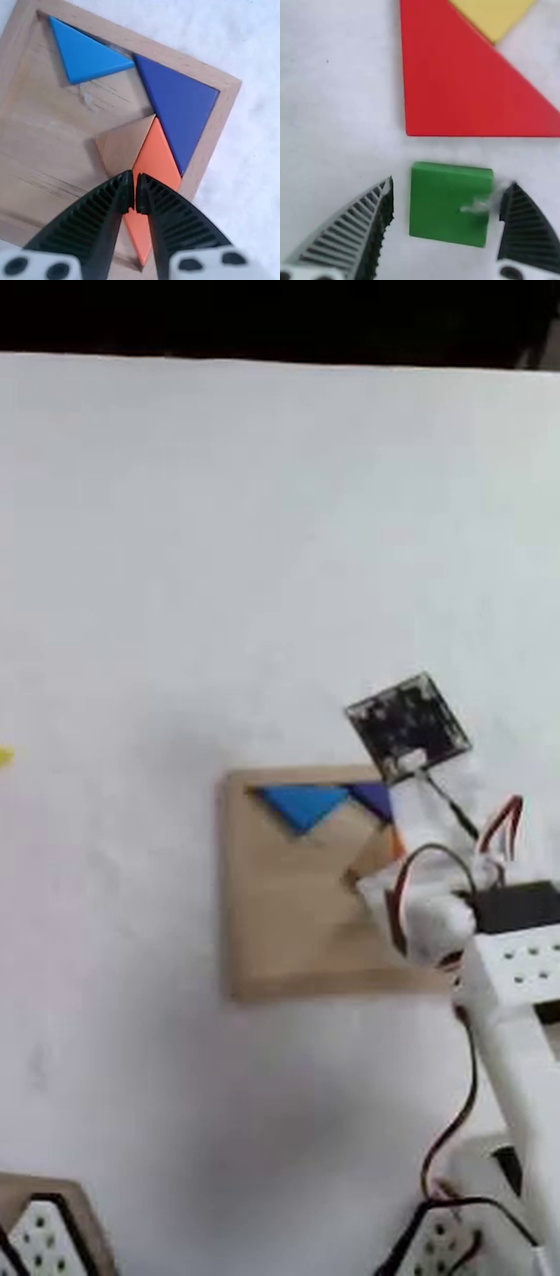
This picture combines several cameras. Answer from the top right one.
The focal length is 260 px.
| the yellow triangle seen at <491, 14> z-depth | 94 millimeters |
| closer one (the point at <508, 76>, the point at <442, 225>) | the point at <508, 76> |
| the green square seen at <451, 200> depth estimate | 121 millimeters |
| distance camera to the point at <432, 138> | 117 millimeters |
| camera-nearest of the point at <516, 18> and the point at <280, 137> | the point at <516, 18> |
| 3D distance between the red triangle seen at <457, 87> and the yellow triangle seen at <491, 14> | 27 millimeters |
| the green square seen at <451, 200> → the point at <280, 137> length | 86 millimeters |
